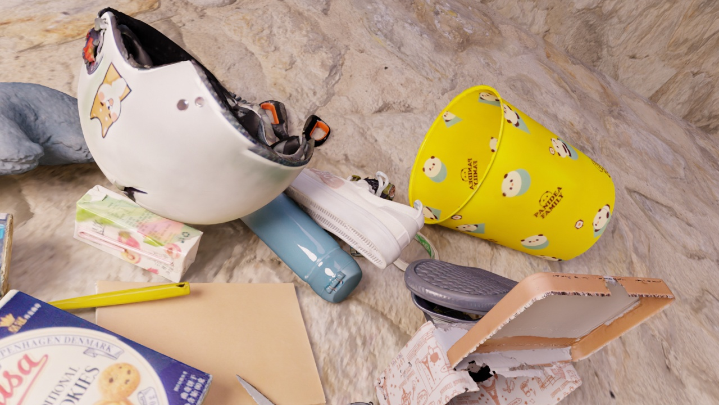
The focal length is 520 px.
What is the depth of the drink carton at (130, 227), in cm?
54.4
